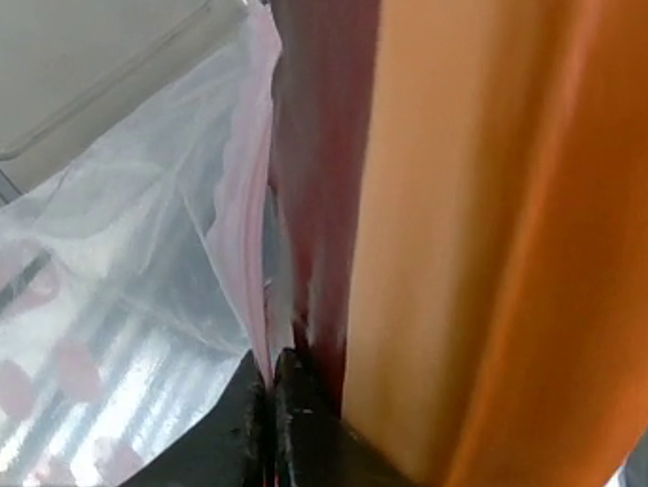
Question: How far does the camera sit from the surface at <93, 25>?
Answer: Approximately 0.547 metres.

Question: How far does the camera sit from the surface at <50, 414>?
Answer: Approximately 0.430 metres.

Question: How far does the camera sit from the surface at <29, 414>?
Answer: Approximately 0.420 metres.

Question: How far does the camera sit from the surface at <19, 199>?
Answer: Approximately 0.456 metres.

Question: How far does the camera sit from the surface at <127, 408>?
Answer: Approximately 0.469 metres.

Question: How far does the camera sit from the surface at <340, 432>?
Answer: Approximately 0.099 metres.

